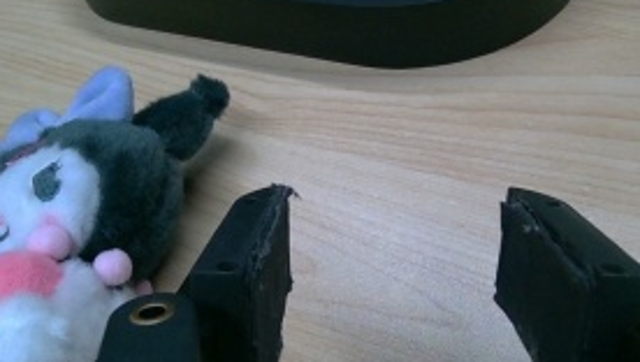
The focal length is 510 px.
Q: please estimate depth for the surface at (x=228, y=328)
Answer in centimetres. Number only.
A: 7.1
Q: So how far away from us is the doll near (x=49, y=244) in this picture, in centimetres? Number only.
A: 11.2
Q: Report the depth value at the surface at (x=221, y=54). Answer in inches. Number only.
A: 9.7
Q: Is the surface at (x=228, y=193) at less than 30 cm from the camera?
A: Yes.
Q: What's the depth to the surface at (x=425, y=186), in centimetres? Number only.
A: 17.1
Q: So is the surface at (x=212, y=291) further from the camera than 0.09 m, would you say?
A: No.
